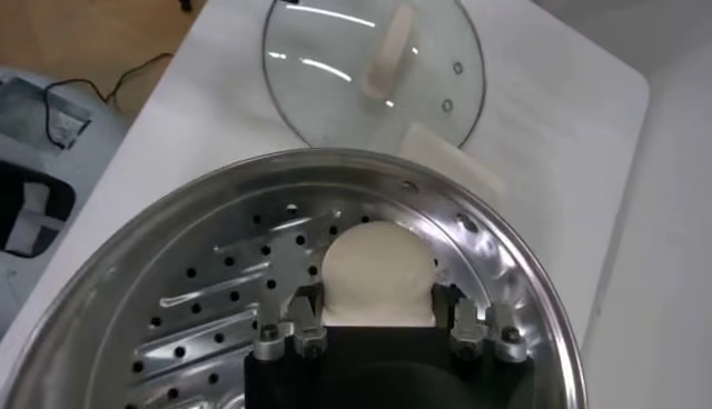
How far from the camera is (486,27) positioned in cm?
50.0

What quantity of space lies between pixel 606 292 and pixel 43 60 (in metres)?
1.46

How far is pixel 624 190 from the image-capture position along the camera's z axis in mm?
523

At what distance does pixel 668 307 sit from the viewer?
0.41 m

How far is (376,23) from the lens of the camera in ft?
1.51

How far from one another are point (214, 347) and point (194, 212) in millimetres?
89

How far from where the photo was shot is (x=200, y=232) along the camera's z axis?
251 millimetres

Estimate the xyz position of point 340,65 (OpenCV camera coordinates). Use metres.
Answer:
(-0.023, -0.173, 0.443)

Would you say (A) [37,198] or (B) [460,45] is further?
(A) [37,198]

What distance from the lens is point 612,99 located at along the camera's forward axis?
1.767ft

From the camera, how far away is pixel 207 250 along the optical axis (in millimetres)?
259

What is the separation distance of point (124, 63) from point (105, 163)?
1.479 ft

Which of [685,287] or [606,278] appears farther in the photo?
[606,278]

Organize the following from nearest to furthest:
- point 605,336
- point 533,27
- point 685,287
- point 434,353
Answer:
point 434,353, point 685,287, point 605,336, point 533,27

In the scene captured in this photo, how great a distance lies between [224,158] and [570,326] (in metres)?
0.36

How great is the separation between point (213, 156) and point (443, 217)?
0.876 ft

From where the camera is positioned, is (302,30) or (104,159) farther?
(104,159)

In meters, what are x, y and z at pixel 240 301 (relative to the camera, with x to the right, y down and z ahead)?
(-0.083, 0.065, 0.257)

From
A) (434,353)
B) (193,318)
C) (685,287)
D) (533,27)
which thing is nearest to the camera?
(434,353)

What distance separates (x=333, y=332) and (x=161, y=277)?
149mm

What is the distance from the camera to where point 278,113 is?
0.42 meters

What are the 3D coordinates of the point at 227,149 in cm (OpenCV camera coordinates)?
(-14.6, -6.5, 40.5)

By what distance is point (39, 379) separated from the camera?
20.4cm
